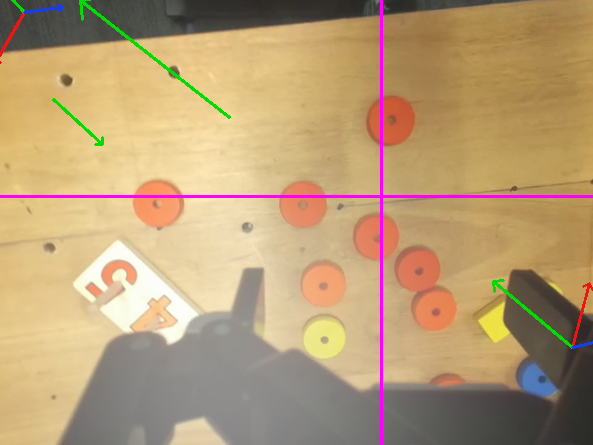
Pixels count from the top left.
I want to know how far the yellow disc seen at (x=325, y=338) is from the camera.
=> 387 millimetres
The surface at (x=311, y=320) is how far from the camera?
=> 382 millimetres
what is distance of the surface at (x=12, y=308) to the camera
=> 374 millimetres
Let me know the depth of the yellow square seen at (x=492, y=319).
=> 380 millimetres
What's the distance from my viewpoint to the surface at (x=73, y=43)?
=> 1144 millimetres
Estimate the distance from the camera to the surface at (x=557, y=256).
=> 384 millimetres
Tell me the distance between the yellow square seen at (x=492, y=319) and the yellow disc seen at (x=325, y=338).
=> 142 millimetres
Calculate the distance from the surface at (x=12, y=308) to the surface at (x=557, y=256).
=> 457 millimetres
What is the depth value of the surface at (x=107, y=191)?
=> 358 millimetres
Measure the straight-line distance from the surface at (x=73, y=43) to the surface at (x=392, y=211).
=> 1093 millimetres
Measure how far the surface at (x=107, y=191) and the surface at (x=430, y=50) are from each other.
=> 273 millimetres
